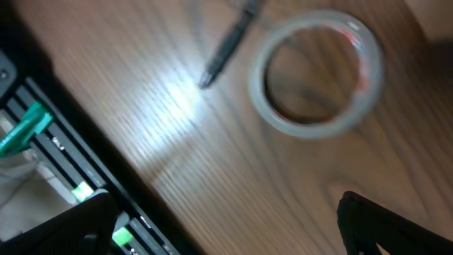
Relative to where the hand is now, is the white tape roll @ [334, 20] left or right?
=> right
How far does the arm still need to advance before the fingertips are even with the white tape roll?
=> 11.4 centimeters
